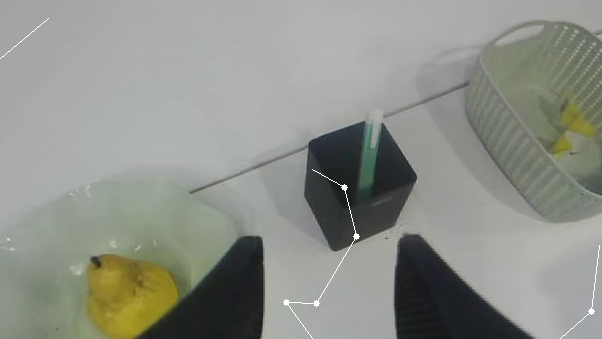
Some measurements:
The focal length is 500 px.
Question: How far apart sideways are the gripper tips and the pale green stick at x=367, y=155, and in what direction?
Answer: 3.7 cm right

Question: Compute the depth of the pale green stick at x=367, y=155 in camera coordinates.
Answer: 43.9 cm

